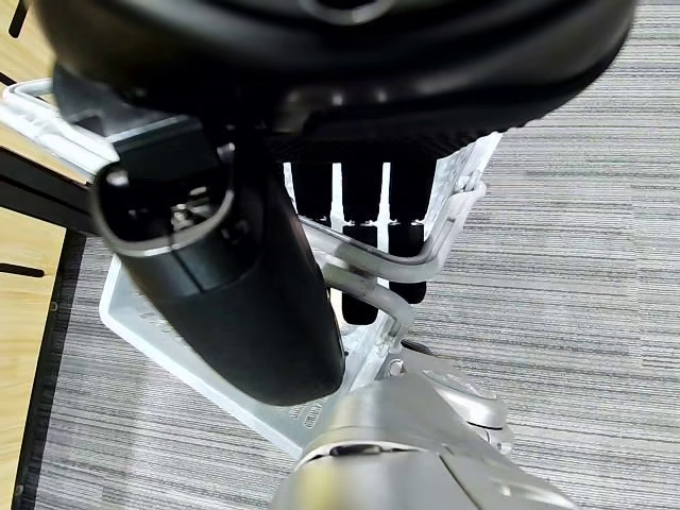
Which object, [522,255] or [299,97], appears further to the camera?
[522,255]

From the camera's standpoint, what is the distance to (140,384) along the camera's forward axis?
68.5cm

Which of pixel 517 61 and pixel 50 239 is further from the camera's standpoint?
pixel 50 239

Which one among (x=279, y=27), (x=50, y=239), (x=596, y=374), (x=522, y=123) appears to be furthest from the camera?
(x=50, y=239)

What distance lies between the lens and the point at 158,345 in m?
0.30

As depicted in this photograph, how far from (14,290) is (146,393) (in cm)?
30.9

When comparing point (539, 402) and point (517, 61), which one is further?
point (539, 402)

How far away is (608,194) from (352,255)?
70.2 centimetres

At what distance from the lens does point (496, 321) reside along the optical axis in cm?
58.7

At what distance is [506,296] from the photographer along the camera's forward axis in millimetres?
592

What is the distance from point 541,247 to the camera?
59.8 centimetres

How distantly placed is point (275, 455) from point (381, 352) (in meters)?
0.59

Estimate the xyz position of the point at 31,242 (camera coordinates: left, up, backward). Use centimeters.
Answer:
(59.2, 4.1, -61.8)

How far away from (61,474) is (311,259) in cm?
95.1

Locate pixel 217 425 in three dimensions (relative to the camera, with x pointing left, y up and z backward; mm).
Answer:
(244, -323, -645)

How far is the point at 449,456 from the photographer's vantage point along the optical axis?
5.02 inches

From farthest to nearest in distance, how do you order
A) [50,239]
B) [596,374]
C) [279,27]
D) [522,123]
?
[50,239] > [596,374] > [522,123] > [279,27]

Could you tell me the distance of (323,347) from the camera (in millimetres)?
83

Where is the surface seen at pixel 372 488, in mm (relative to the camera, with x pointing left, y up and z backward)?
(-11, -74, -107)

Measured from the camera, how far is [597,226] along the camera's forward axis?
587 mm

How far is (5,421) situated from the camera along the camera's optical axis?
0.58m

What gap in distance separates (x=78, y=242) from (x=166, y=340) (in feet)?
2.03

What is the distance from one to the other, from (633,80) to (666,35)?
130 millimetres
